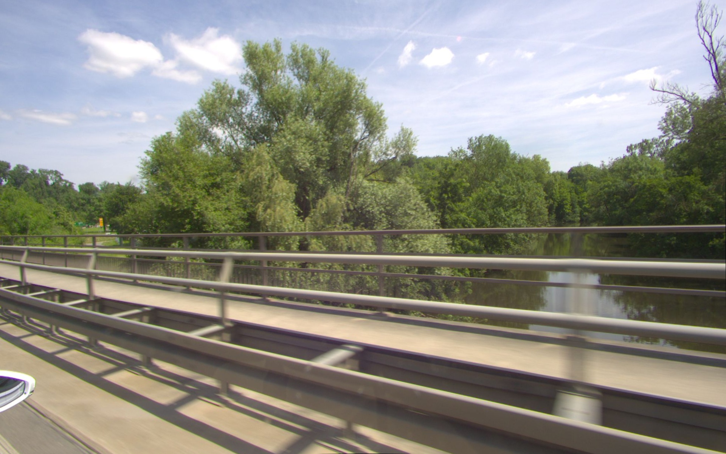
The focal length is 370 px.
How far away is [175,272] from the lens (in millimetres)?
8413

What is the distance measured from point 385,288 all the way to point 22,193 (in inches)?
2452

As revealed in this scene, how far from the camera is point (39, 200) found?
175ft

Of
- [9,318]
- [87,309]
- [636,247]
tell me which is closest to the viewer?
[87,309]

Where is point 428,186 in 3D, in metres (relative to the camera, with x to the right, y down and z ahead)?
(6.55, -4.59, 37.60)

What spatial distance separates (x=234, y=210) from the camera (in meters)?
18.7

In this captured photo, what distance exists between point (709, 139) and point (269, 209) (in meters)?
49.0

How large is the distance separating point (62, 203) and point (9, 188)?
1866 cm

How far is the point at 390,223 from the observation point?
21.1 meters

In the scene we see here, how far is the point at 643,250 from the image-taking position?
54.4 m

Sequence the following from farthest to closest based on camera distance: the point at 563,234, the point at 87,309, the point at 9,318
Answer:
the point at 9,318 → the point at 87,309 → the point at 563,234

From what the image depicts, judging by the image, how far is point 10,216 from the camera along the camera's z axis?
42.1 metres

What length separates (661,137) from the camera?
41404 mm

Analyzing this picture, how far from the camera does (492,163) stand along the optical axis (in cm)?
5793

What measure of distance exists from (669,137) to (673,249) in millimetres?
19660

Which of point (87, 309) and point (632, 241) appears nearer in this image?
point (87, 309)

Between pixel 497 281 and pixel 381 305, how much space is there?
63.4 feet

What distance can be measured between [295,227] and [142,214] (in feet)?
25.1

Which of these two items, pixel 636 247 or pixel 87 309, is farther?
pixel 636 247

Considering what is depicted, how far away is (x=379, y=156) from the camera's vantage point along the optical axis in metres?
24.5

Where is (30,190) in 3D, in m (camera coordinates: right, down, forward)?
(-43.88, -5.55, 48.99)

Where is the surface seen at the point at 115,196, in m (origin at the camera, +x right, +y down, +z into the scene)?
(-52.54, -7.58, 78.77)

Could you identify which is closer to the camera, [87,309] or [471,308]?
[87,309]
